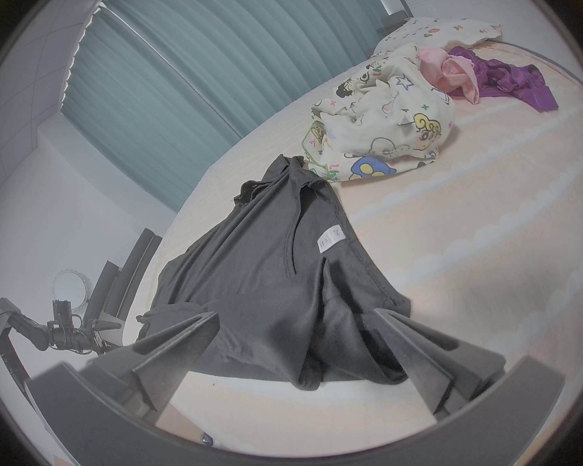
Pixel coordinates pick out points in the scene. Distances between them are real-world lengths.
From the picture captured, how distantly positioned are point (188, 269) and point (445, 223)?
0.442 meters

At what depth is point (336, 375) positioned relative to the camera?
95 millimetres

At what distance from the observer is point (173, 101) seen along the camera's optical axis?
3.808 feet

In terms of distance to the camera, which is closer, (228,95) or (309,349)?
(309,349)

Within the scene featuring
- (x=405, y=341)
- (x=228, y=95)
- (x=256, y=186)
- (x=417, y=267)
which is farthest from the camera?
(x=228, y=95)

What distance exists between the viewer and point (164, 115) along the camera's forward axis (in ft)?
4.129

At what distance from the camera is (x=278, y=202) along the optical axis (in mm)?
273

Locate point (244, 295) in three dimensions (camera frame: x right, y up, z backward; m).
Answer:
(-0.053, -0.071, -0.181)

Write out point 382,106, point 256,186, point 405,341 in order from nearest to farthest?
point 405,341, point 382,106, point 256,186

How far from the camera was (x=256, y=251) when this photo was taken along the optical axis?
23.7 centimetres

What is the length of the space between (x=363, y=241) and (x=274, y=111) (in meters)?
1.603

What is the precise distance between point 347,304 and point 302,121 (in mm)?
580

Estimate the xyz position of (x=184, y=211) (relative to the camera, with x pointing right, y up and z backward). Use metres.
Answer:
(-0.628, 0.127, -0.880)

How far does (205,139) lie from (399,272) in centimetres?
201.3

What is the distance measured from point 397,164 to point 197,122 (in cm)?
192.1

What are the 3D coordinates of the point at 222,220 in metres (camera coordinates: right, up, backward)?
(-0.169, 0.030, -0.390)

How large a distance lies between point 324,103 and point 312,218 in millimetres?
164

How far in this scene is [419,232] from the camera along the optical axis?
0.125 meters

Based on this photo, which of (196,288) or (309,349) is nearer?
(309,349)

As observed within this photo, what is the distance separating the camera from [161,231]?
2.138 meters

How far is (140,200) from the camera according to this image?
6.208 ft

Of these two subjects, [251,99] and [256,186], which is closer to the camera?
[256,186]

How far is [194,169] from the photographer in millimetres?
1842
